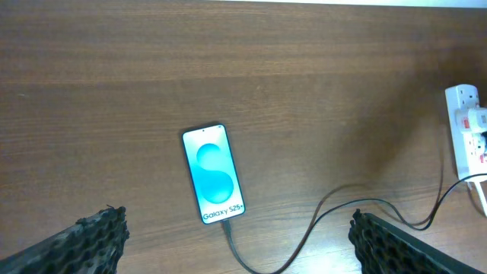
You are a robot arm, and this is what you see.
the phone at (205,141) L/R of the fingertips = left
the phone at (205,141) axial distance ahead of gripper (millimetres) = 304
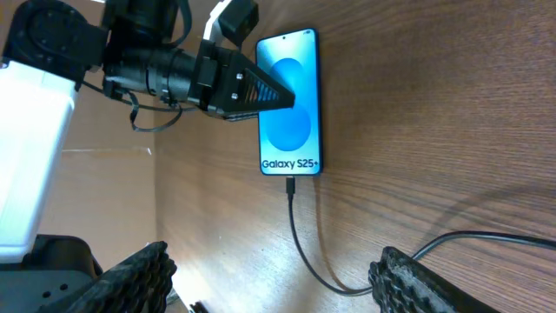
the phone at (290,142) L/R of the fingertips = right
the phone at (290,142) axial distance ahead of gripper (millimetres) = 227
